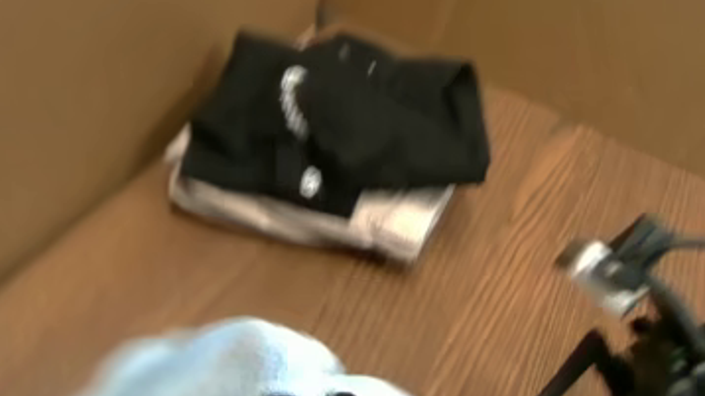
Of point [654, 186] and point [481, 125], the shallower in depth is point [481, 125].
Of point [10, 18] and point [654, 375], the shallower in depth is point [654, 375].
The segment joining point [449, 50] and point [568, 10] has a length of 0.178 m.
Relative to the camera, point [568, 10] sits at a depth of 0.862 m.
